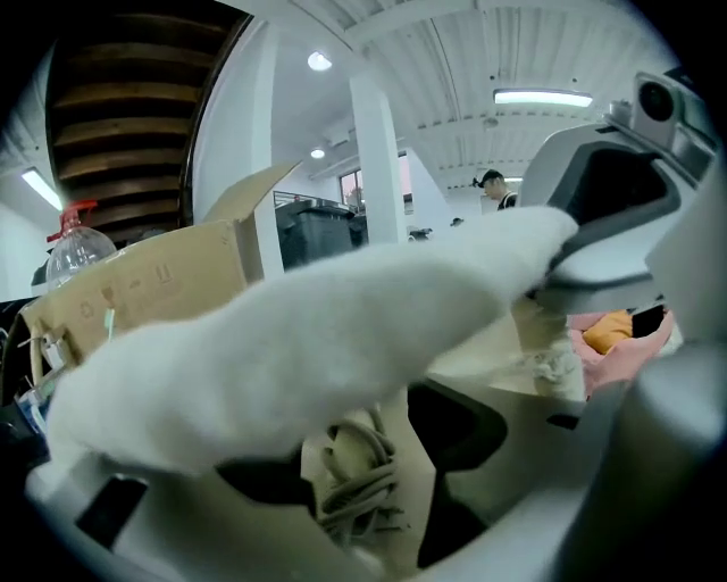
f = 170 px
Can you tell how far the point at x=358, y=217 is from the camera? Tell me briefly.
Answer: The scene depth at the point at x=358, y=217 is 1.339 m.
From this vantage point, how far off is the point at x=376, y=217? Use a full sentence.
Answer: The camera sees the point at x=376, y=217 at a depth of 1.222 m.
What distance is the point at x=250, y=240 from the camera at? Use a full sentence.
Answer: Measured from the camera, the point at x=250, y=240 is 0.610 m away.
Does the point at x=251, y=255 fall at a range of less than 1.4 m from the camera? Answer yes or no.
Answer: yes
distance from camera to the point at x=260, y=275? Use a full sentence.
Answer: The distance between the lens and the point at x=260, y=275 is 0.639 m.
